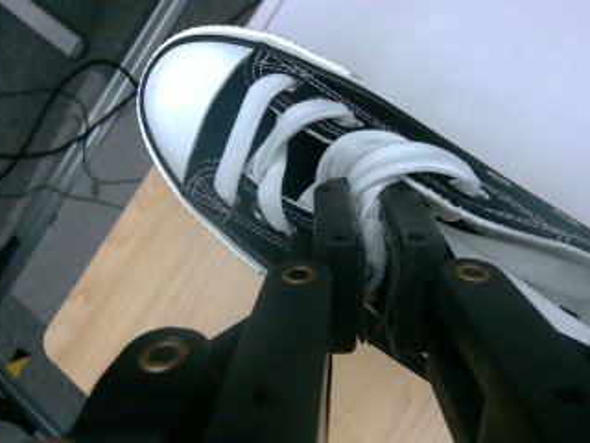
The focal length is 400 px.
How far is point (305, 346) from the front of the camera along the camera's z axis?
60 mm

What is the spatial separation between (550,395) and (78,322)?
514mm

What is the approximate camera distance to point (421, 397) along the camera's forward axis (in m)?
0.355

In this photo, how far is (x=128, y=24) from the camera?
1.339 meters

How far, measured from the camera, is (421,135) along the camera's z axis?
0.140 meters

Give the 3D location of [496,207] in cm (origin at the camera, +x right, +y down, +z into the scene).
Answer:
(6.7, -0.5, 12.6)

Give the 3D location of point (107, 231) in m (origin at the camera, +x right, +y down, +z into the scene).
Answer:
(-0.571, 0.031, 1.288)

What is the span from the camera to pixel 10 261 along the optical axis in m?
1.402

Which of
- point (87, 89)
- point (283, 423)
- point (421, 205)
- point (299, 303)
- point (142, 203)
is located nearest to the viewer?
point (283, 423)

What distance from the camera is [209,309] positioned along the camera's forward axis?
16.63 inches

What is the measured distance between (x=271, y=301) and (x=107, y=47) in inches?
60.19

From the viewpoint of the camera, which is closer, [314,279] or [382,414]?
[314,279]

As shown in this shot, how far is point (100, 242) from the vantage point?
129.4cm

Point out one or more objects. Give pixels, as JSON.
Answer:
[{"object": "white toe cap", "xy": [190, 100]}]

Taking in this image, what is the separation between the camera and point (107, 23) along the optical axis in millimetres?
1360

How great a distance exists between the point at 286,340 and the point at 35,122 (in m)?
1.642

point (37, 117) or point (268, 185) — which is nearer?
point (268, 185)

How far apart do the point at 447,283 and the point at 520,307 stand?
1.3 cm
